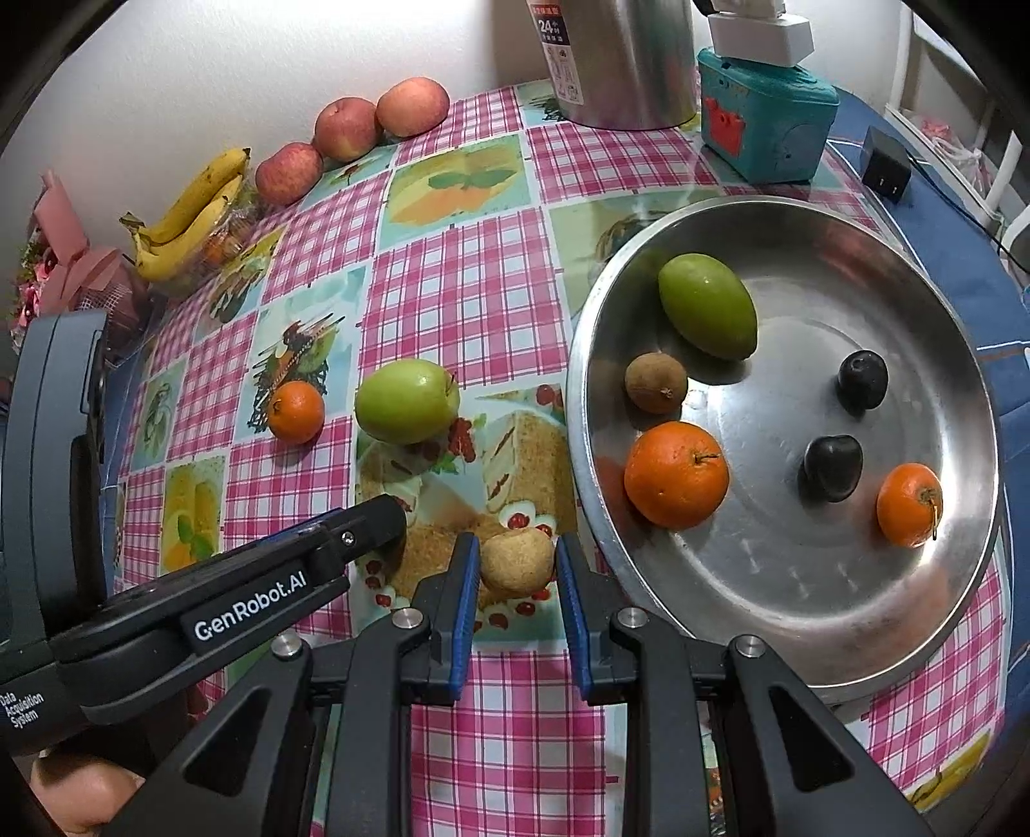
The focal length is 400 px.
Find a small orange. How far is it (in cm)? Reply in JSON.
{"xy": [677, 475], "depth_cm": 12.5}
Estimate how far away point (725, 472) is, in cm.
12.6
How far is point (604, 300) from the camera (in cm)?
15.4
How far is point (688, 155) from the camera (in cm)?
20.9
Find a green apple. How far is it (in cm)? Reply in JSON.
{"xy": [409, 399], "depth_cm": 16.3}
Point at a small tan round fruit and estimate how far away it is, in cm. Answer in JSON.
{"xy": [656, 379], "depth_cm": 14.9}
